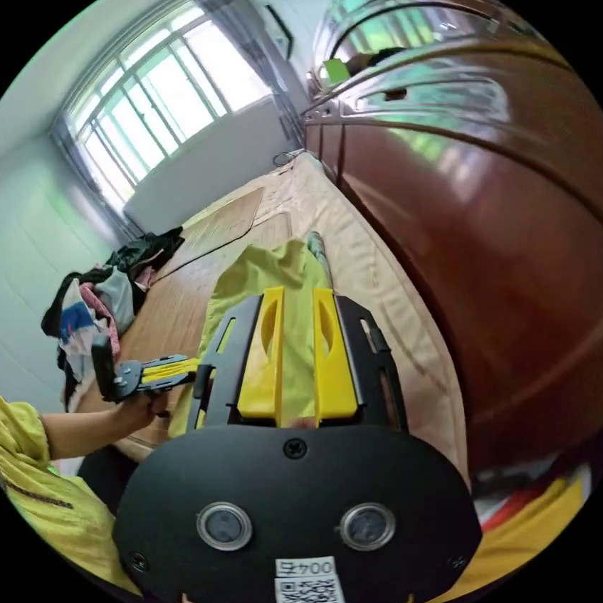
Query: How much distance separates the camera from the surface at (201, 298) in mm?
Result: about 610 mm
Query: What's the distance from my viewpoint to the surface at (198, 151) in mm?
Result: about 1690 mm
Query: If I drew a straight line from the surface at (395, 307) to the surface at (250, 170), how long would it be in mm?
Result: about 2279 mm
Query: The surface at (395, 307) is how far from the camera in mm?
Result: about 240 mm
